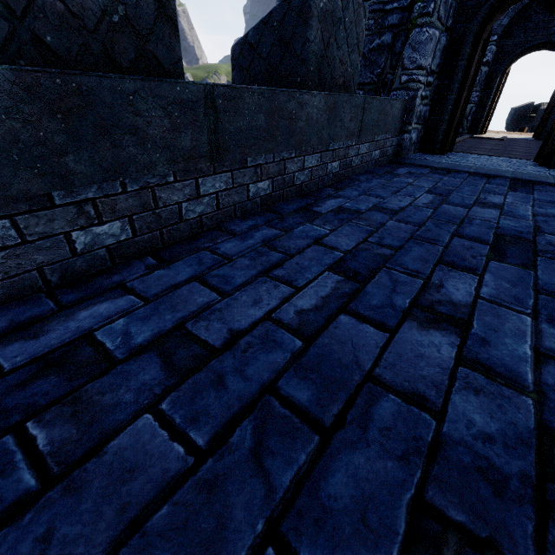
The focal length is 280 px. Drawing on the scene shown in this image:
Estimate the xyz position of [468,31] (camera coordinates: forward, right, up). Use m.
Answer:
(5.08, 3.50, 4.50)

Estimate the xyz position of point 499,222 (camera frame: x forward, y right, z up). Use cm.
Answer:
(277, 222, 55)

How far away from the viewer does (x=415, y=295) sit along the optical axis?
169cm

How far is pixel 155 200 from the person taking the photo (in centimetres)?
193

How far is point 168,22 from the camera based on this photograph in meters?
1.85

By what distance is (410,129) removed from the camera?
545cm

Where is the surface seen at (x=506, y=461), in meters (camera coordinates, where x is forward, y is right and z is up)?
(0.89, 0.73, -0.59)

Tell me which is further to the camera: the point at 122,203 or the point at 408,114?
the point at 408,114

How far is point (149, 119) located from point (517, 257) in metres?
2.81

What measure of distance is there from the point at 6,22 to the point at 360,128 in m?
3.75

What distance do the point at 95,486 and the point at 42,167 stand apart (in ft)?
4.75

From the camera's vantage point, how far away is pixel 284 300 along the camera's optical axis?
1.62 m

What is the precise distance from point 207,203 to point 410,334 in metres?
1.78

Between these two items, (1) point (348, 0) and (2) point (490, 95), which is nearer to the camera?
(1) point (348, 0)

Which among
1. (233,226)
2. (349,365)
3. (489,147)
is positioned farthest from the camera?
(489,147)

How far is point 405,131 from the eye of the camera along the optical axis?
538cm

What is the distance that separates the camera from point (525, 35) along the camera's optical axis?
939 cm

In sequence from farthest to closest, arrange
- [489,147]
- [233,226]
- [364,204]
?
[489,147] > [364,204] > [233,226]

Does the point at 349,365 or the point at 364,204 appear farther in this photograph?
the point at 364,204

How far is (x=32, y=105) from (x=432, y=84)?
6.72 m

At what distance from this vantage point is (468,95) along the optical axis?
5.90 metres

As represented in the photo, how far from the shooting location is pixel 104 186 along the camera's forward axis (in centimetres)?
165

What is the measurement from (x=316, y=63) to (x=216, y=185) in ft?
6.87
